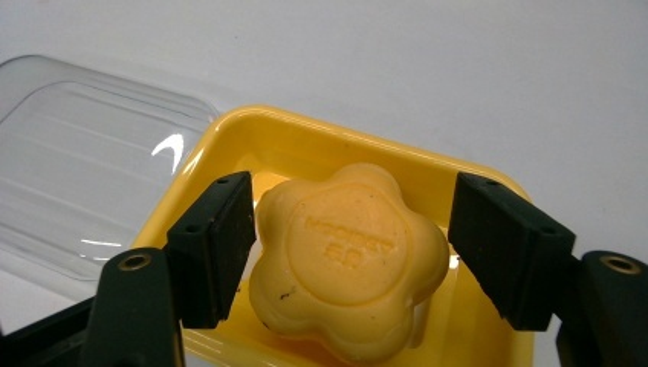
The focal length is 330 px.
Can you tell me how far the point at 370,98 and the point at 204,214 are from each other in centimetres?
13.7

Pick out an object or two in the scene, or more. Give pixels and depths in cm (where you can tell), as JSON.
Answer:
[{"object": "clear plastic lid", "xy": [84, 164]}, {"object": "yellow flower-shaped soap", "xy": [347, 259], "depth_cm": 9.7}]

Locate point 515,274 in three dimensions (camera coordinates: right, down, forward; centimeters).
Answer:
(4.1, 2.0, 7.1)

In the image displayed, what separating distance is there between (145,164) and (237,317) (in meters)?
0.10

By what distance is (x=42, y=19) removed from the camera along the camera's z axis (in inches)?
8.89

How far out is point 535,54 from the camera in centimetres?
20.4

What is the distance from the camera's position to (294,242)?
0.329 ft

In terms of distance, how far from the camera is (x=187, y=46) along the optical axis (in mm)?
211

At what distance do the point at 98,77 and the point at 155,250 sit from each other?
0.594 ft

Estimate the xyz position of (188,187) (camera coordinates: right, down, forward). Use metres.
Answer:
(-0.050, 0.002, 0.124)

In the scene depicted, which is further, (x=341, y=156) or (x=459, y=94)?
(x=459, y=94)

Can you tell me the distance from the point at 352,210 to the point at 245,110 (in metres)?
0.07

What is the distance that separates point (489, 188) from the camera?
3.37 inches

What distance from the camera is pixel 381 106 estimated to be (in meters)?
0.19

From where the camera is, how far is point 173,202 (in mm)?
119

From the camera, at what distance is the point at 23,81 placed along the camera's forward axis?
0.20m

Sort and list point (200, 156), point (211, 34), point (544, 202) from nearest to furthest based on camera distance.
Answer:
point (200, 156)
point (544, 202)
point (211, 34)

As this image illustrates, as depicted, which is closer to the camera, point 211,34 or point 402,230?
point 402,230
